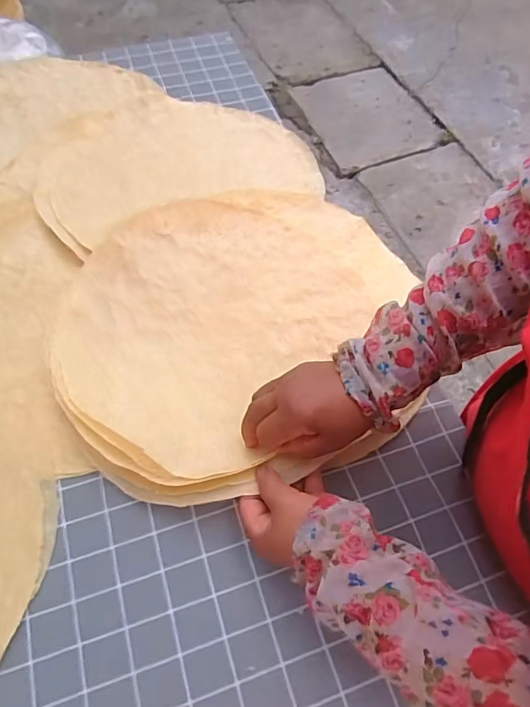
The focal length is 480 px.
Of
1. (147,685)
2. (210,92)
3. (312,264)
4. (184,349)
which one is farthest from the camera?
(210,92)

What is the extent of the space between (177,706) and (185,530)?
138 millimetres

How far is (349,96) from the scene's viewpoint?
2078mm

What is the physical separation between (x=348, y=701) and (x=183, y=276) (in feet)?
1.472

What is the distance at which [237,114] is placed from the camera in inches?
29.68

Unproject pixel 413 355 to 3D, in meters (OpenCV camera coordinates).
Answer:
(0.116, 0.002, 0.375)

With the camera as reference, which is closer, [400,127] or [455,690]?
[455,690]

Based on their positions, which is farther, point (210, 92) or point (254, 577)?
point (210, 92)

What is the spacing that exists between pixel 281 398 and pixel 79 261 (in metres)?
0.335

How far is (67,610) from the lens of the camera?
0.411m

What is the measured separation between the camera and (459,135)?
194.5cm

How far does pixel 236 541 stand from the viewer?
0.443 metres

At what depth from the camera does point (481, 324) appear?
361 mm

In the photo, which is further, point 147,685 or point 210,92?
point 210,92

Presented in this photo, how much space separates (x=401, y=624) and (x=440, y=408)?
266 mm

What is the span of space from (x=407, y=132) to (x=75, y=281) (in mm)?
1750

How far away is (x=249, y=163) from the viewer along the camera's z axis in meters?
0.702

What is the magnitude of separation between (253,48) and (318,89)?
1.187ft

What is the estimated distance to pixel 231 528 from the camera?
45.0 cm

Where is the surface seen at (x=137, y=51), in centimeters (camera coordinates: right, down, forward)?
(-22.0, -52.3, 85.2)

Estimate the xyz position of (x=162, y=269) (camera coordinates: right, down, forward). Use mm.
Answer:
(-121, -99, 569)

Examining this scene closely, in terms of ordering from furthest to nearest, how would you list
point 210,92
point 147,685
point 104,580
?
point 210,92
point 104,580
point 147,685

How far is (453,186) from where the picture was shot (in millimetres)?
1812
